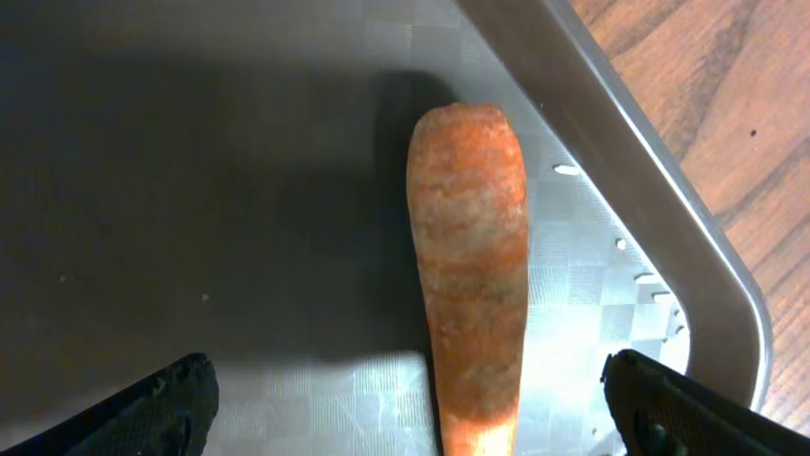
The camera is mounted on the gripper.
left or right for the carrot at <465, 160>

Right.

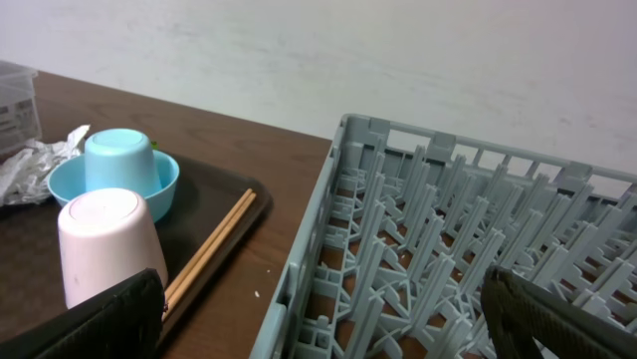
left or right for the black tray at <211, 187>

Left.

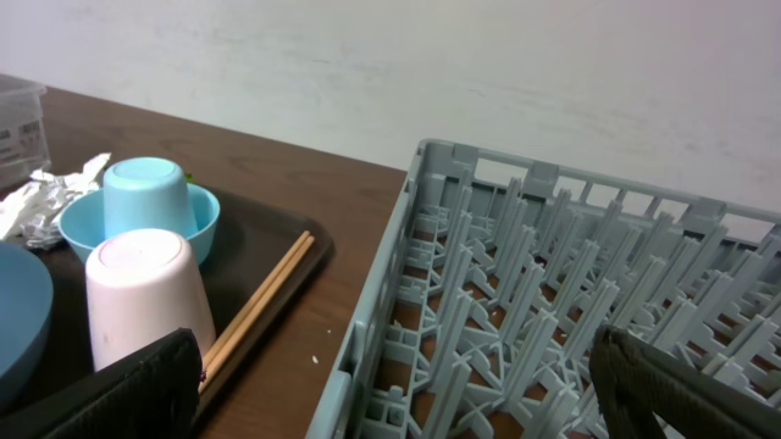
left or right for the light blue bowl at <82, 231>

Left.

